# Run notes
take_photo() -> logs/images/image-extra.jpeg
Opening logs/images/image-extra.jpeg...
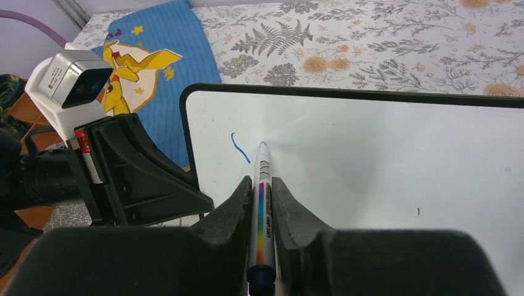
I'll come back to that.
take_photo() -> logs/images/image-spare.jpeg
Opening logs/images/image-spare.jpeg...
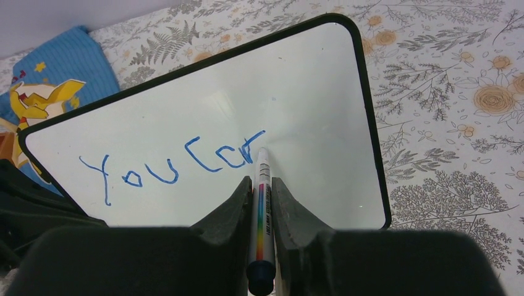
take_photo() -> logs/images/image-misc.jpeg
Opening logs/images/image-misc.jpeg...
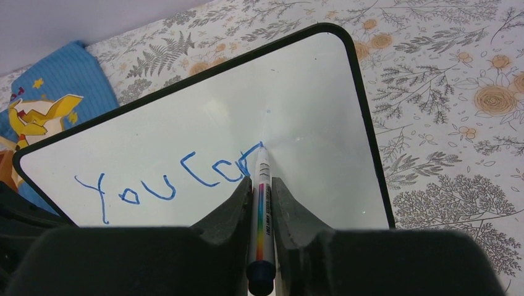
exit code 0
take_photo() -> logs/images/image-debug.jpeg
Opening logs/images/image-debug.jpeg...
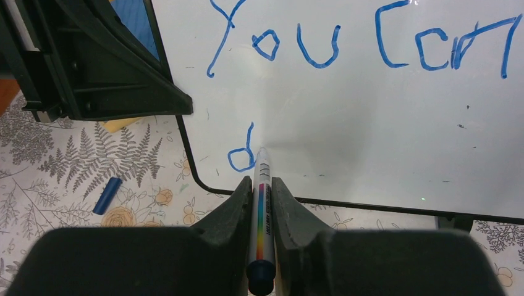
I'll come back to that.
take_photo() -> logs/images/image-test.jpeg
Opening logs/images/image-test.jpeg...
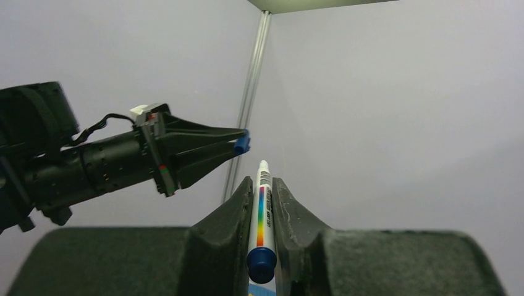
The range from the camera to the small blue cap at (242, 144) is 27.2 centimetres.
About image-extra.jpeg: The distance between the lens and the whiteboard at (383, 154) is 17.8 centimetres.
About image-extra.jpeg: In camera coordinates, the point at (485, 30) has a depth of 41.6 centimetres.
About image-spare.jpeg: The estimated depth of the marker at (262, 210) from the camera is 11.5 centimetres.
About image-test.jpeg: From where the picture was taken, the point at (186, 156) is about 27.0 centimetres away.
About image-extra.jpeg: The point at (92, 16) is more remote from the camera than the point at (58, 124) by 49.5 centimetres.
